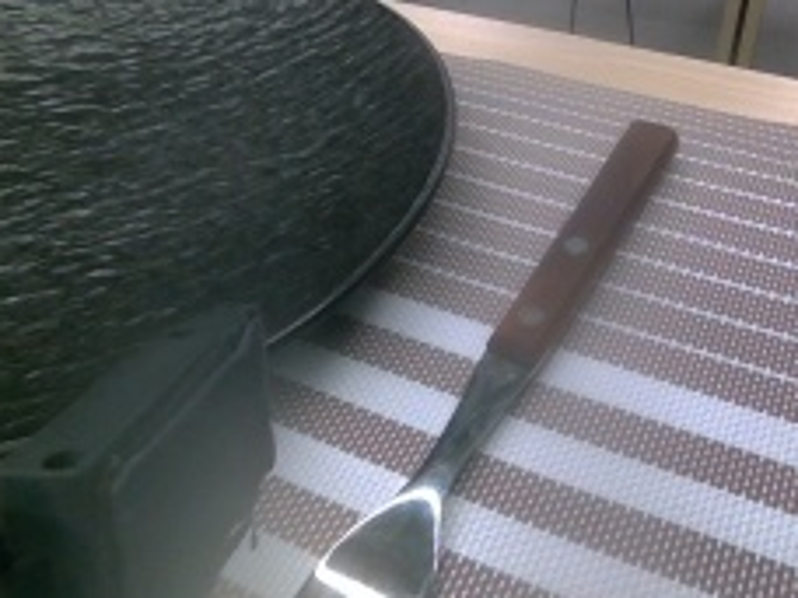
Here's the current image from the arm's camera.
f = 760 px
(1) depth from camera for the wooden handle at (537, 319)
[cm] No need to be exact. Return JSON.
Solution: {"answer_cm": 18}
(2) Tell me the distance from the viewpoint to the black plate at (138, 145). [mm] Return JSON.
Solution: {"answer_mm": 224}
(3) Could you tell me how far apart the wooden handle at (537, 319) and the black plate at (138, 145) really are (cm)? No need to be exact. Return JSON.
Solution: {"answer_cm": 14}
